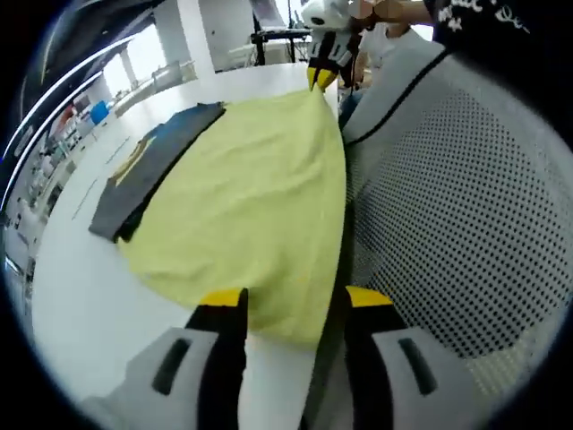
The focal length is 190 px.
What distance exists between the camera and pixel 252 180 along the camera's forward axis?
0.192 meters

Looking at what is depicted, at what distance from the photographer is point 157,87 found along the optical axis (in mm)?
1688

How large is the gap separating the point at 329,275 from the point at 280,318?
0.150 ft

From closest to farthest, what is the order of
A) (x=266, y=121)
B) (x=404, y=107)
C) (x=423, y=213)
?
(x=423, y=213)
(x=404, y=107)
(x=266, y=121)

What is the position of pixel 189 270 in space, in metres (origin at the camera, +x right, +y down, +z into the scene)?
(-0.089, 0.048, 0.140)

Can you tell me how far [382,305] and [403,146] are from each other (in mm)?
110

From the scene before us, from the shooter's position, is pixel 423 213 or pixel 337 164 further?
pixel 337 164

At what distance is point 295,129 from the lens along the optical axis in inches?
9.33

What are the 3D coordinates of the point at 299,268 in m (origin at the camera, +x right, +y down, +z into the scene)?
(0.004, 0.040, 0.138)

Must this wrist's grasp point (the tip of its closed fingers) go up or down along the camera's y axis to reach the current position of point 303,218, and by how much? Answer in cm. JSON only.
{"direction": "up", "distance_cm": 4.7}

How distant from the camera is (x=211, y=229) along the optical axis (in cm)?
16.1

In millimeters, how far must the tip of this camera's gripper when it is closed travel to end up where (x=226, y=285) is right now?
50

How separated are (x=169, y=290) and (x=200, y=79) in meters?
0.828

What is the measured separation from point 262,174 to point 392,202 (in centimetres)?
13.1

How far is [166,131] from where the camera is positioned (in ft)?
0.979

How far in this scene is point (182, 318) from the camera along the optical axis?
0.119 meters

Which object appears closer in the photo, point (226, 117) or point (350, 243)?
point (350, 243)

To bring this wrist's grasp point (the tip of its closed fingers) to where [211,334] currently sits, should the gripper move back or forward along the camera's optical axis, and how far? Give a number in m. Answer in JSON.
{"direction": "back", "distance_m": 0.059}

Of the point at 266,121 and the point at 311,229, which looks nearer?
the point at 311,229

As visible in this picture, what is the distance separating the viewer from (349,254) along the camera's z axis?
0.142 m

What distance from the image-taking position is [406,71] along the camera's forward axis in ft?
0.344

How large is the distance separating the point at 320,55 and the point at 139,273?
404mm

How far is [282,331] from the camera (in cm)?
11.1

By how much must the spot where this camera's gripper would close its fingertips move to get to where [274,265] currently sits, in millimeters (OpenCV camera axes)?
(-12, -12, 12)

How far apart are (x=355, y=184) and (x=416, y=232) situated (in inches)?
3.55

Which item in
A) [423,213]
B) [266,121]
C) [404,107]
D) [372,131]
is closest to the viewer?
[423,213]

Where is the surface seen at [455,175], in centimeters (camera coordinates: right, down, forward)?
(8.5, -2.0, 7.2)
